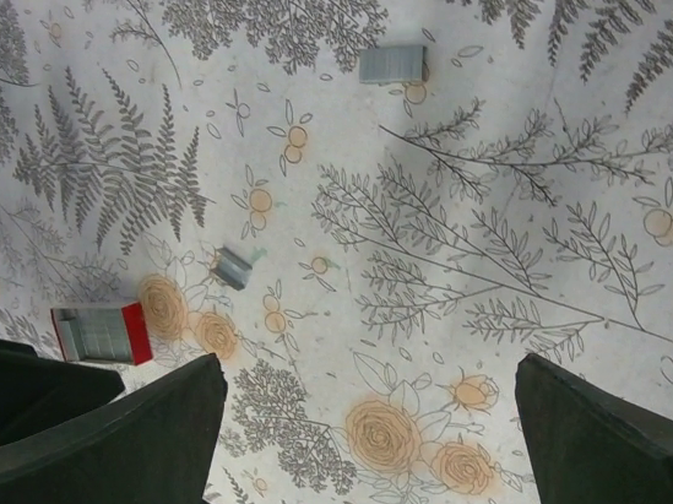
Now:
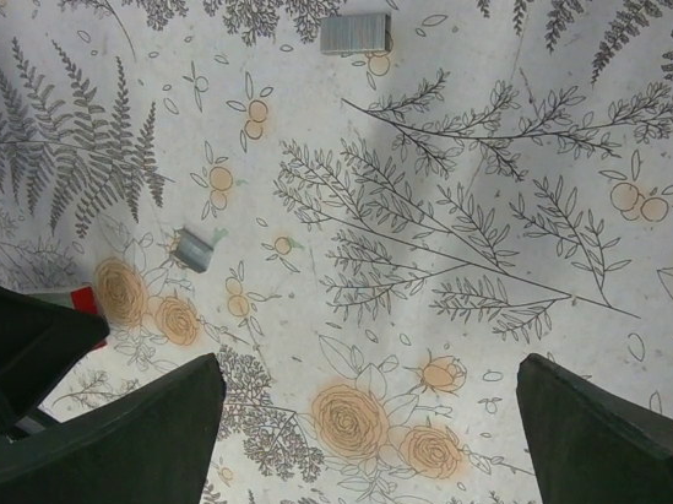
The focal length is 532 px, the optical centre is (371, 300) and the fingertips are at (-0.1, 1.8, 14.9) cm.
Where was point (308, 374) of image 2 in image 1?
[342, 390]
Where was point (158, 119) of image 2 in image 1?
[201, 143]
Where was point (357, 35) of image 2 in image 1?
[394, 65]
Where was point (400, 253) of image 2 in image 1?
[434, 274]
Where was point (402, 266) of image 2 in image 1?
[436, 287]
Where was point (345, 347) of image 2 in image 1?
[379, 364]
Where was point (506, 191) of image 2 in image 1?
[540, 216]
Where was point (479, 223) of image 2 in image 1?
[513, 247]
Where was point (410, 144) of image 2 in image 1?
[445, 169]
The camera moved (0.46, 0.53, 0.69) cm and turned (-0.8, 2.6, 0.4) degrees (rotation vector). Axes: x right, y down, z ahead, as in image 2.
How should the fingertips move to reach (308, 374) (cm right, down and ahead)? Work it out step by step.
Match in image 1: (342, 390)
Lens distortion: small, but the shift is too small to rely on once the turn is undone
Estimated depth ≈ 25.5 cm
Right of the camera = (x - centre x) * depth / focal length = (308 - 371) * 25.5 / 532 = -3.0 cm
Down from the camera = (y - centre y) * depth / focal length = (374 - 300) * 25.5 / 532 = 3.5 cm
Offset = (right, down, depth) - fingertips = (-3.0, 3.5, 25.5) - (-0.1, 1.8, 14.9) = (-2.9, 1.7, 10.6) cm
Between the fingers? no
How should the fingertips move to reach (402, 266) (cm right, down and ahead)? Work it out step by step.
Match in image 1: (436, 287)
Lens distortion: small
With the camera's turn undone = (436, 287) rotated by (0.8, -2.6, -0.4) degrees = (412, 279)
Shift in y = 279 - 266 = 13 px
Pixels from centre = 279 - 300 = -21 px
Depth = (focal length * move down - pixels from centre * move ahead) / shift = (532 * 0.53 - (-21) * 0.69) / 13 = (281.96 - (-14.49)) / 13 = 296.45 / 13 = 22.8 cm
Right of the camera = (x - centre x) * depth / focal length = (402 - 371) * 22.8 / 532 = 1.3 cm
Down from the camera = (y - centre y) * depth / focal length = (266 - 300) * 22.8 / 532 = -1.5 cm
Offset = (right, down, depth) - fingertips = (1.3, -1.5, 22.8) - (-0.1, 1.8, 14.9) = (1.4, -3.3, 7.9) cm
Between the fingers? no
